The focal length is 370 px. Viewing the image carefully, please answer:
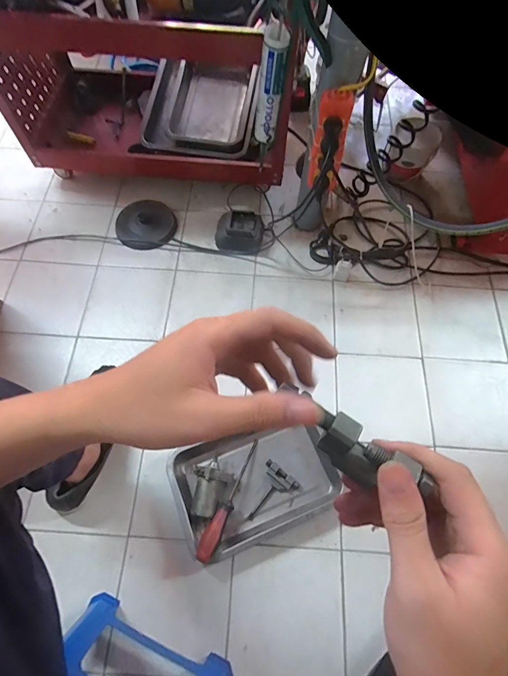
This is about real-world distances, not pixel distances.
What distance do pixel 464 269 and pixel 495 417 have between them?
37.2 centimetres

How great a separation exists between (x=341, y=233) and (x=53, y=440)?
2.942ft

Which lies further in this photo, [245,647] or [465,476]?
[245,647]

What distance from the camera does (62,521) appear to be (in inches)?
27.29

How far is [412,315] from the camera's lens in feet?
2.91

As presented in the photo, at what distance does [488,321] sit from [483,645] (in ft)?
2.83

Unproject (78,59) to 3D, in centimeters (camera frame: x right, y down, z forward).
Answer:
(-53.7, -85.6, 114.5)

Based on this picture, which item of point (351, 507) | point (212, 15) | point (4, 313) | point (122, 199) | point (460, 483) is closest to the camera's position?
point (460, 483)

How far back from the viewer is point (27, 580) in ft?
1.11

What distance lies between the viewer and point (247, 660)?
0.62m

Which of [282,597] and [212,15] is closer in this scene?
[282,597]

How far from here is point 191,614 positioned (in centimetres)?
65.1

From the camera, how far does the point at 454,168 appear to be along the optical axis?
41.84 inches

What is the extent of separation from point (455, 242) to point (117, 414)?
0.99m

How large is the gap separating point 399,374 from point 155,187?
79.3 centimetres

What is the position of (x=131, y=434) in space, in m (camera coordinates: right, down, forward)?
(-0.068, 0.054, 0.208)

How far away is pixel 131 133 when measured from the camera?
1027 millimetres

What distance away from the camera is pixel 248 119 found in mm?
936

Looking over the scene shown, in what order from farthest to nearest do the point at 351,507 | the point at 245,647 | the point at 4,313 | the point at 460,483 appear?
the point at 4,313, the point at 245,647, the point at 351,507, the point at 460,483

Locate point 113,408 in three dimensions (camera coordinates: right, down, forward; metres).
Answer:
(-0.079, 0.040, 0.209)

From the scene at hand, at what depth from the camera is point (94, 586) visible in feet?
2.17

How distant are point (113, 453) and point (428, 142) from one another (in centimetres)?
102.2

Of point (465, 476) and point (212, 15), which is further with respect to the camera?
point (212, 15)
